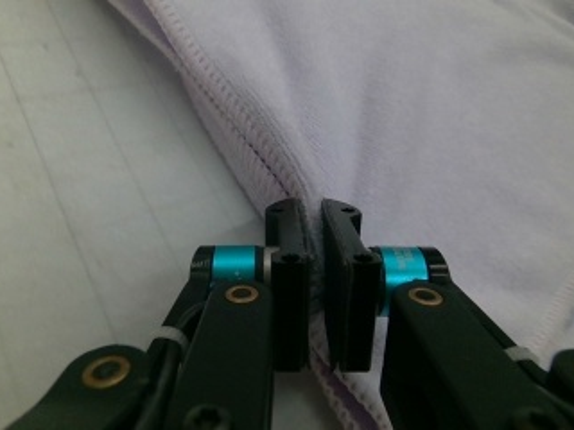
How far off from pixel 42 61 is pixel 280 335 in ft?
0.368

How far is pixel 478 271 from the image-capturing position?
13.3 centimetres

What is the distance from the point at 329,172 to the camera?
122 millimetres

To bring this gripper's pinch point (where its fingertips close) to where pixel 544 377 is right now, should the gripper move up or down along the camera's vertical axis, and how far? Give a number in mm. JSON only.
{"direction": "down", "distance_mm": 17}

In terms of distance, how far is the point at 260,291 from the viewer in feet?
0.228

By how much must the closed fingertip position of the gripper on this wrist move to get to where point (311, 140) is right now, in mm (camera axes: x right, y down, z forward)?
(3, -31, 12)

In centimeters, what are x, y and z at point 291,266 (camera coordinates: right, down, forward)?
(0.1, 1.0, 7.4)

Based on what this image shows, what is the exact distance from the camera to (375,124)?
0.160 metres

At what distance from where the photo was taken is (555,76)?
0.245 m

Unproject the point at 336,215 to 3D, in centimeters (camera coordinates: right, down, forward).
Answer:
(1.1, 0.0, 9.2)

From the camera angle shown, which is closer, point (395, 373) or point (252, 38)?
point (395, 373)

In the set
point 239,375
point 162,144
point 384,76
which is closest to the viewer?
point 239,375

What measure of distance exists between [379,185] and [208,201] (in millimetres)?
59

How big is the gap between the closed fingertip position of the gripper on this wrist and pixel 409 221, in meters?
0.041

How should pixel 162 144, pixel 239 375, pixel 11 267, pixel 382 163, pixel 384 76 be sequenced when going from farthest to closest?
pixel 384 76, pixel 382 163, pixel 162 144, pixel 11 267, pixel 239 375

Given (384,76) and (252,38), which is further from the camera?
(384,76)

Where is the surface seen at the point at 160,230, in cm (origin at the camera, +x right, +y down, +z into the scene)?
(-3.4, 0.4, 10.4)

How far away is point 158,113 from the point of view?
12.5cm

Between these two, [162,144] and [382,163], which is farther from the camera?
[382,163]

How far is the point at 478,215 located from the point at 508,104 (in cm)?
9.2

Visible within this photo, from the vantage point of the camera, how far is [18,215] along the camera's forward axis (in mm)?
92

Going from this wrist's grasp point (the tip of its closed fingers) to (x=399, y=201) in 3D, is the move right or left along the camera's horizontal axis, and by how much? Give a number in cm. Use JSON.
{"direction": "right", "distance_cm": 3.4}

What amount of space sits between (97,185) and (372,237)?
80mm

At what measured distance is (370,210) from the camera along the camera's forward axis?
4.95 inches

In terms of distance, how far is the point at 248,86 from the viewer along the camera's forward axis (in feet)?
0.373

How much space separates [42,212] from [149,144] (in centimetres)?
3.6

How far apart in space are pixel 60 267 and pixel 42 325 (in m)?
0.014
